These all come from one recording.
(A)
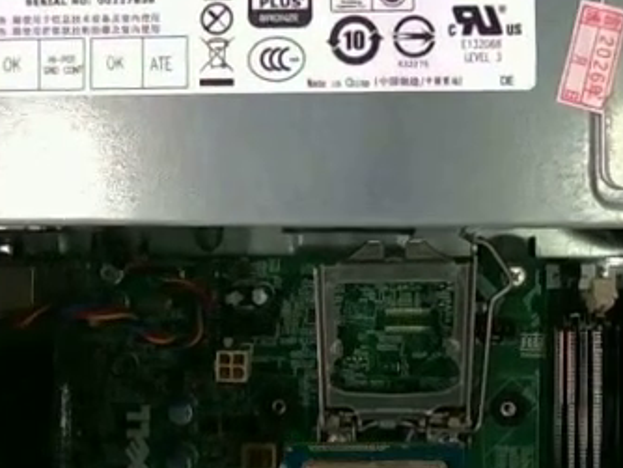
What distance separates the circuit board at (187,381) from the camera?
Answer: 244 millimetres
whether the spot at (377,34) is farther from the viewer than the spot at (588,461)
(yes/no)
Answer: no
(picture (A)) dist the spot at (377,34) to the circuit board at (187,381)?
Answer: 169 millimetres
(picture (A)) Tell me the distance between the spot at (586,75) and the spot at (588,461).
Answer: 175 millimetres
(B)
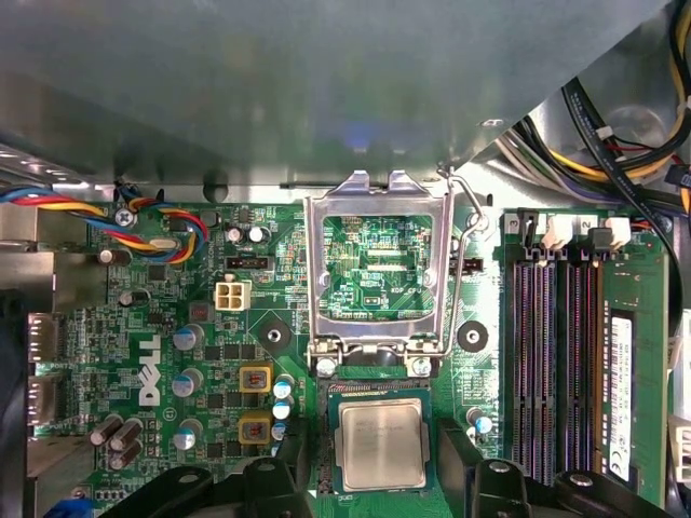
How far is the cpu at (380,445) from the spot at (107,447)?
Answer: 101 millimetres
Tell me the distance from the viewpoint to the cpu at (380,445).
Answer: 154 millimetres
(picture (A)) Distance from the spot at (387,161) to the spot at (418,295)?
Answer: 146 millimetres
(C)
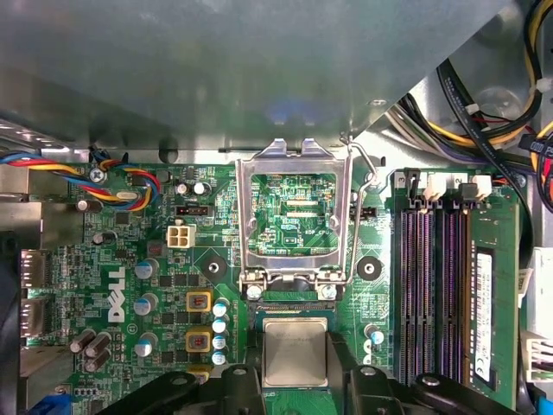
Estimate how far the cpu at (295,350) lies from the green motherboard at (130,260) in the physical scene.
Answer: 89 millimetres
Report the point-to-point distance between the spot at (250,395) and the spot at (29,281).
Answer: 125 millimetres
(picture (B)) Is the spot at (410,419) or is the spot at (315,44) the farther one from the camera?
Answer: the spot at (410,419)
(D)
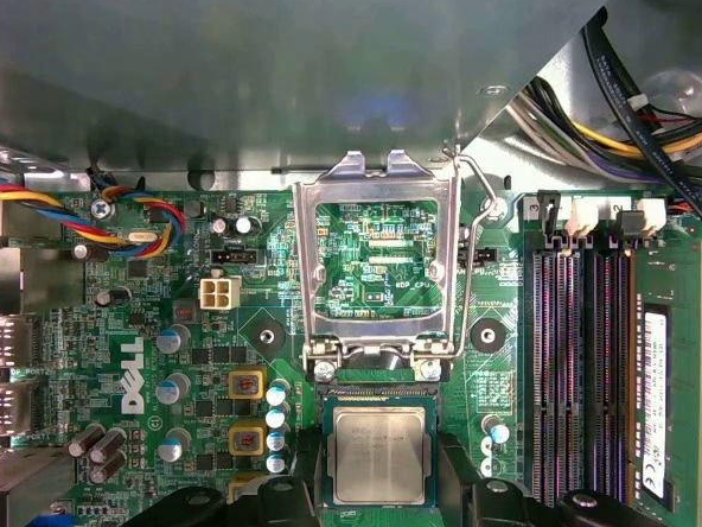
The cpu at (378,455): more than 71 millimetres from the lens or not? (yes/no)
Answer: yes
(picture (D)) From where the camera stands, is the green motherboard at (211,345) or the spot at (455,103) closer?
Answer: the spot at (455,103)
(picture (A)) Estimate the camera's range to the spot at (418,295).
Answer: 242 millimetres
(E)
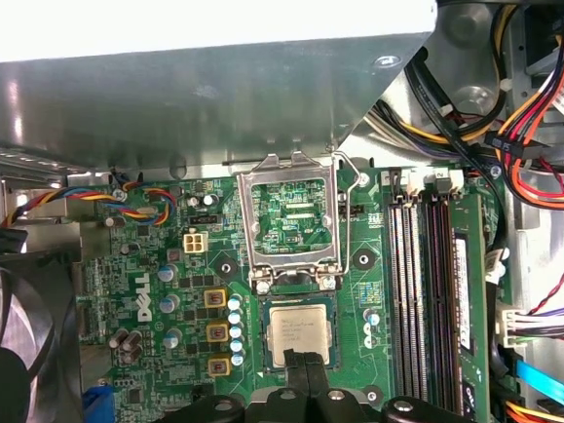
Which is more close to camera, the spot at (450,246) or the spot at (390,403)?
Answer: the spot at (390,403)
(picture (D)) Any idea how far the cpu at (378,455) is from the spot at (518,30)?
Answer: 129 millimetres
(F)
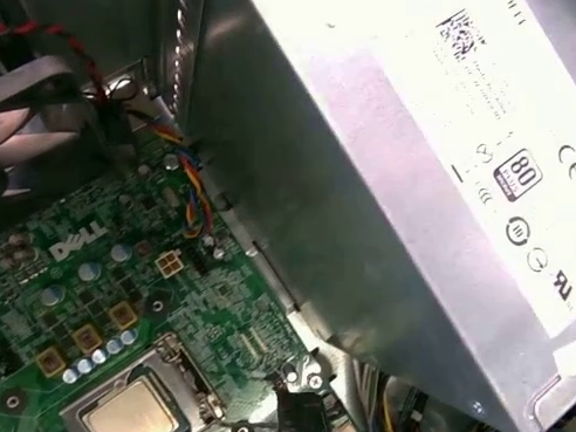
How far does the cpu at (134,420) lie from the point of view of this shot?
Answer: 207 millimetres
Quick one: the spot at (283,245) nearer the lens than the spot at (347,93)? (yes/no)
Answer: no
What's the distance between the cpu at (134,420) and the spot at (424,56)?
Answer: 194 millimetres
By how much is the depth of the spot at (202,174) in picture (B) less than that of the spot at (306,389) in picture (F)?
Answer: 82 millimetres
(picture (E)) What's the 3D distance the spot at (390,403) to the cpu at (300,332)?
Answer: 100 millimetres
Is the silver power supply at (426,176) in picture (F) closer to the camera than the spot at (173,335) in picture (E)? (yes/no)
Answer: yes
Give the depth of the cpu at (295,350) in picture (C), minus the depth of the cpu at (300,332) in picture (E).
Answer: -46 millimetres
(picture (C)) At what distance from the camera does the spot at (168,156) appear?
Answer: 173 millimetres
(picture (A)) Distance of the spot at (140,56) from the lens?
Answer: 103 millimetres
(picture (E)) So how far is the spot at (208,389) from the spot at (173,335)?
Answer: 37 millimetres
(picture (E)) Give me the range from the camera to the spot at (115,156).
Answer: 175 millimetres
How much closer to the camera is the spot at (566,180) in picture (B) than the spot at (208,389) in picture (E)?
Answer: 53 millimetres
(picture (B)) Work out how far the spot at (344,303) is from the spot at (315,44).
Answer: 110 millimetres
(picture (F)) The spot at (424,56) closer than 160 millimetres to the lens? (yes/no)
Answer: yes
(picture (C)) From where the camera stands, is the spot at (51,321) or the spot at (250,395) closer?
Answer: the spot at (250,395)
